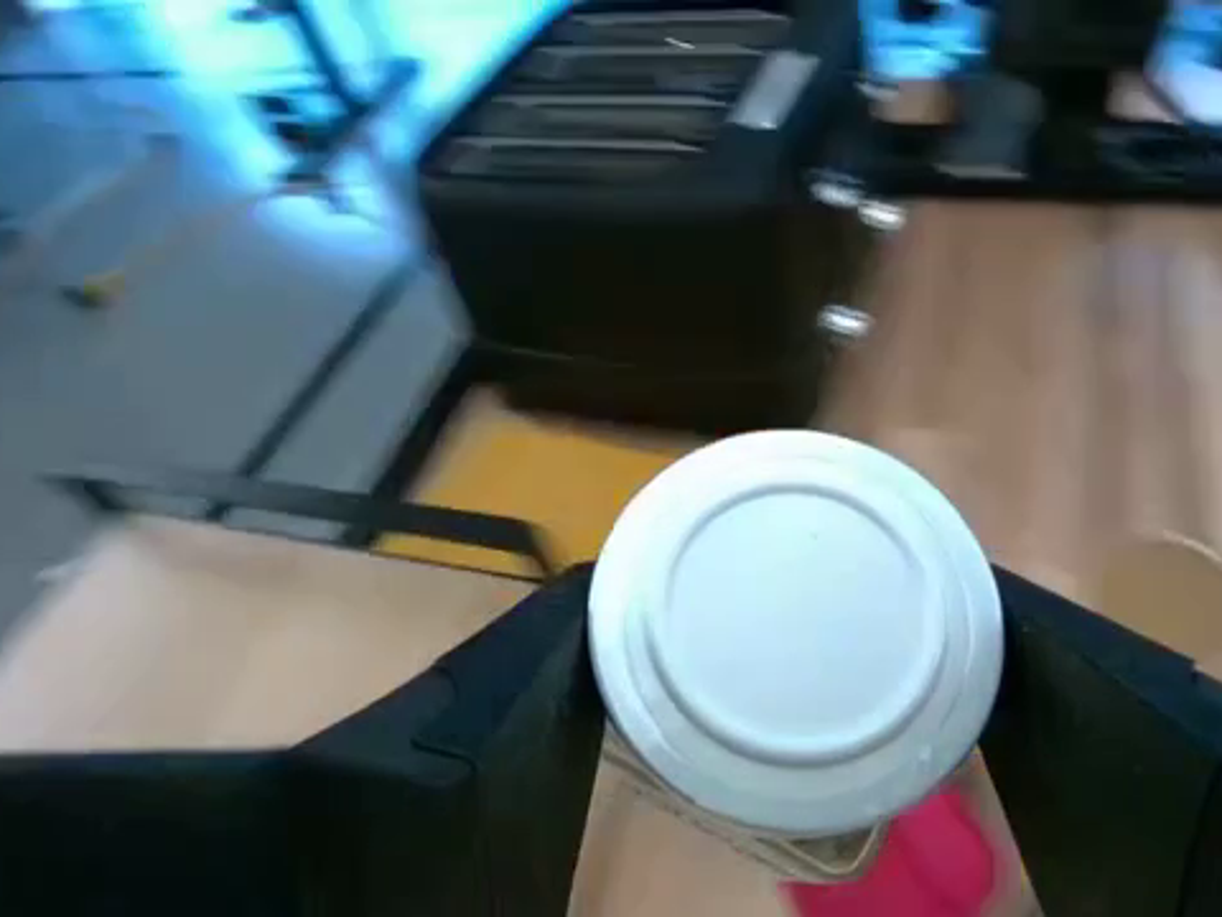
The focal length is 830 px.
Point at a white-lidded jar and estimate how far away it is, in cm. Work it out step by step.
Pixel: (793, 602)
Endpoints: (795, 431), (795, 836)
Span in pixels = 836 - 431 = 405 px
Physical span ≈ 4.5 cm
Distance from the camera = focal length · physical span / span in pixels = 830 · 4.5 / 405 = 9.2 cm
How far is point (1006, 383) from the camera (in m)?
0.480
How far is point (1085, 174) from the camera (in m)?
0.559
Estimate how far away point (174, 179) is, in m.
2.709
